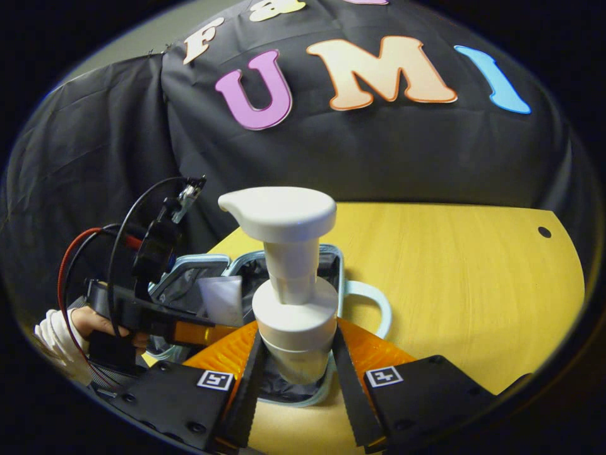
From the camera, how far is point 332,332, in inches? About 4.0 in.
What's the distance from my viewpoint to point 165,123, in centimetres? About 67.7 cm.
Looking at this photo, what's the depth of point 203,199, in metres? About 1.030 m.
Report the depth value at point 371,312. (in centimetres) About 30.4 cm.
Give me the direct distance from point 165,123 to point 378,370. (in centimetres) About 112.7 cm.
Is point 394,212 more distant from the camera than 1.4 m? No.
